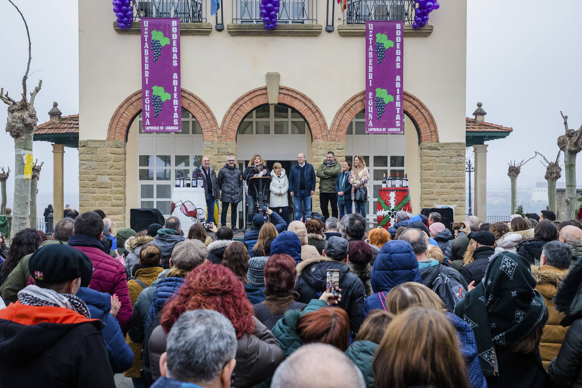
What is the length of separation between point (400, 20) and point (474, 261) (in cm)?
1027

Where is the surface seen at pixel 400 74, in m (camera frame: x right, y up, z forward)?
(3.12, 3.38, 13.34)

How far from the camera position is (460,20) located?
13609 mm

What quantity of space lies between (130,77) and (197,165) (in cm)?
349

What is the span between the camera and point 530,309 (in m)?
2.88

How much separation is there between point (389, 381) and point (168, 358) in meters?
0.84

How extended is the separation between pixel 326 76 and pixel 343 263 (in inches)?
406

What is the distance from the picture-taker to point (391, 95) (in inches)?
525

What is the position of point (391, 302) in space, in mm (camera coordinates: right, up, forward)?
(563, -611, 2646)

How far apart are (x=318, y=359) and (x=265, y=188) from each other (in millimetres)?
9377

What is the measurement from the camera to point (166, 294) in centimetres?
315

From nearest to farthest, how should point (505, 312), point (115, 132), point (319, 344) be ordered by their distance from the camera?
point (319, 344) < point (505, 312) < point (115, 132)

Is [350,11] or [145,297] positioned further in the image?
[350,11]

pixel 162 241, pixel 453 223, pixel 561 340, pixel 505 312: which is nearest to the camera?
pixel 505 312

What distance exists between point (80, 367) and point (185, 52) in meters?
12.3

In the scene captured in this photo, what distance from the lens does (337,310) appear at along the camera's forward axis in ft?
8.81

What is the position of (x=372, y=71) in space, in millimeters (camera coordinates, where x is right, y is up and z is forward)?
(2315, 3469, 13359)

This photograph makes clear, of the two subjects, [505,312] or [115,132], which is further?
[115,132]

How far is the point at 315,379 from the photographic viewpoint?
1.38 metres

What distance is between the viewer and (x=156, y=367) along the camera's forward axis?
8.30 feet

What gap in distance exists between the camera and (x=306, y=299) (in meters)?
3.83

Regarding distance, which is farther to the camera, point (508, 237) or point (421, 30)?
point (421, 30)

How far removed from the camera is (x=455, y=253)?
20.2 ft
